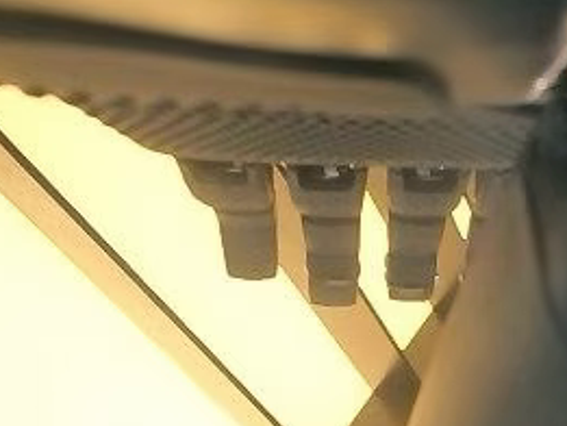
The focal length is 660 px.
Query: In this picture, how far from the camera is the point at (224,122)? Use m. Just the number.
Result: 0.083
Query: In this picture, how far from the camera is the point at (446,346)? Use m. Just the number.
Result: 0.070
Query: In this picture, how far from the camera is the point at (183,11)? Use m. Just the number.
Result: 0.055
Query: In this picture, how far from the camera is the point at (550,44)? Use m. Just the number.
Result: 0.051
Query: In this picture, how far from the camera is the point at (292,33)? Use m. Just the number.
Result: 0.055
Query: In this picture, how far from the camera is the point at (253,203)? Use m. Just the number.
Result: 0.133
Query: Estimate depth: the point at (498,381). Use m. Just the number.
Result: 0.060
